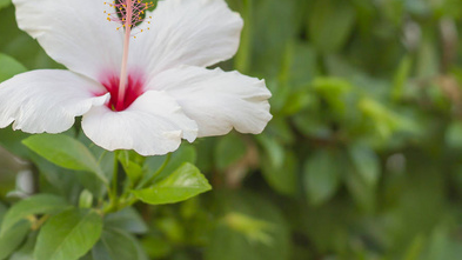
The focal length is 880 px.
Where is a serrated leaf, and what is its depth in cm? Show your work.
Pixel: (65, 153)
Endpoints: (25, 139), (107, 180)
Size in pixels = sqrt((107 - 25)^2 + (180 - 139)^2) = 92 px
Physical size ≈ 3.7 cm
Distance from the camera = focal length * physical size / size in pixels = 880 * 3.7 / 92 = 35.4 cm
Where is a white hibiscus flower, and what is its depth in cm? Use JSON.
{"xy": [149, 71], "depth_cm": 34.6}
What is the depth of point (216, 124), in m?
0.312
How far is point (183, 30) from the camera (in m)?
0.348
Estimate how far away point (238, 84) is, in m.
0.320
